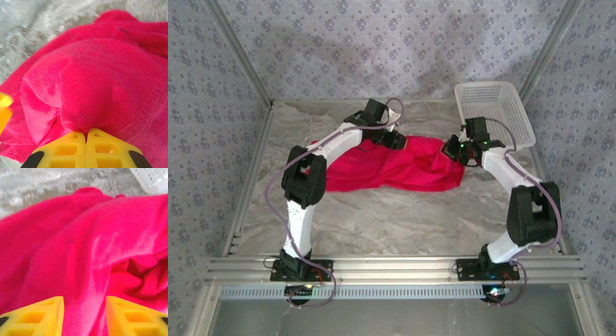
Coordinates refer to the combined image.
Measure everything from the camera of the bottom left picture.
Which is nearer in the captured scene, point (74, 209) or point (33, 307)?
point (33, 307)

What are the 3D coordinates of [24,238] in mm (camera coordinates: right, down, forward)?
(-74, -16, 168)

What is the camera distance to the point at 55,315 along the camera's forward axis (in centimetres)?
7.2

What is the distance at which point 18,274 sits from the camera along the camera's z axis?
0.15m

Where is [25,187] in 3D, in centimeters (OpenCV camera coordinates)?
(-8.3, -9.2, 19.2)

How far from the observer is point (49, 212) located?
18.3 cm

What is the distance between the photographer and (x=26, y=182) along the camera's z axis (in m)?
0.19

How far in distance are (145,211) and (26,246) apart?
0.460ft

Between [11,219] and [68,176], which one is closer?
[11,219]

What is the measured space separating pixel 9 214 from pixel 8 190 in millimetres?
34

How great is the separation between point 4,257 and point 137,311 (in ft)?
0.49

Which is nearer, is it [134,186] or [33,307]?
[33,307]

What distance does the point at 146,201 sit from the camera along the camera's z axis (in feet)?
0.48

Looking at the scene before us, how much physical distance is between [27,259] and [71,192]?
0.13 meters

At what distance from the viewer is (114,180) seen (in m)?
0.27

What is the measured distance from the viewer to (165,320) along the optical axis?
2.38 inches

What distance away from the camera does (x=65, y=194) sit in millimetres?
219
